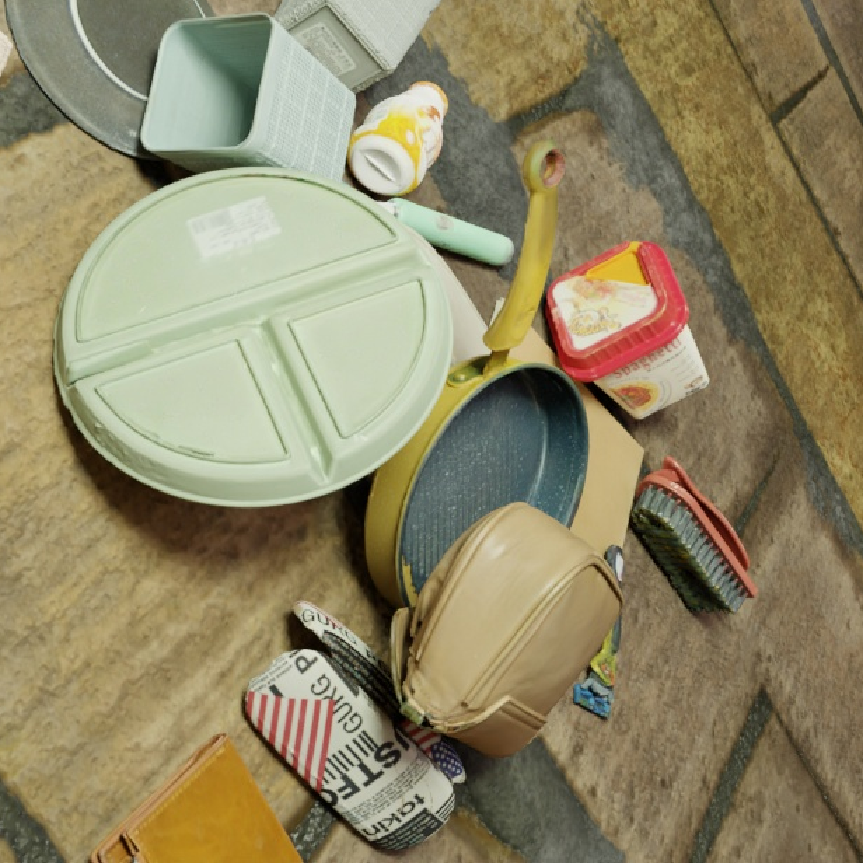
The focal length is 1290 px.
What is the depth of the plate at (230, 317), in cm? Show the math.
Opposite edges: (53, 332), (456, 332)
Actual size across the line of sight ≈ 23.1 cm
Size in the image = 456 − 53 = 403 px
Distance = focal length × actual size / size in the image = 1290 × 23.1 / 403 = 73.9 cm
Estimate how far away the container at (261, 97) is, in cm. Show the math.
Opposite edges: (146, 102), (356, 102)
Actual size across the line of sight ≈ 13.7 cm
Size in the image = 356 − 146 = 210 px
Distance = focal length × actual size / size in the image = 1290 × 13.7 / 210 = 84.2 cm
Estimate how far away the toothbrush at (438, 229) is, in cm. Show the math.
Opposite edges: (378, 203), (514, 253)
Actual size across the line of sight ≈ 11.2 cm
Size in the image = √((514 − 378)² + (253 − 203)²) = 145 px
Distance = focal length × actual size / size in the image = 1290 × 11.2 / 145 = 99.6 cm
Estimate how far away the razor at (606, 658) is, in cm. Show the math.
Opposite edges: (610, 545), (591, 712)
Actual size across the line of sight ≈ 13.6 cm
Size in the image = √((610 − 591)² + (712 − 545)²) = 168 px
Distance = focal length × actual size / size in the image = 1290 × 13.6 / 168 = 104.4 cm
